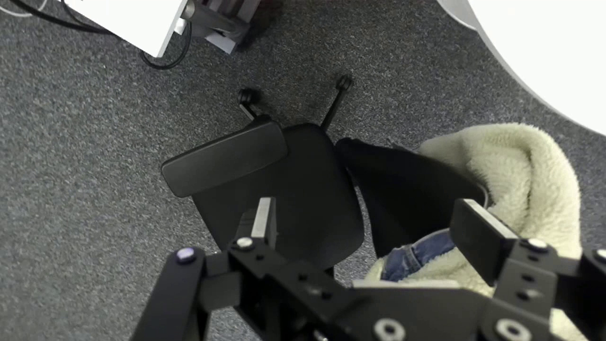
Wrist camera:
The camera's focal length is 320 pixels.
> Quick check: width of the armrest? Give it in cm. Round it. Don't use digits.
Eight centimetres.
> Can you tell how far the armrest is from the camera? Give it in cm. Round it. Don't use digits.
Fifty-nine centimetres.
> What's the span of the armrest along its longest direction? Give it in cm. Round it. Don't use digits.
Twenty-four centimetres.
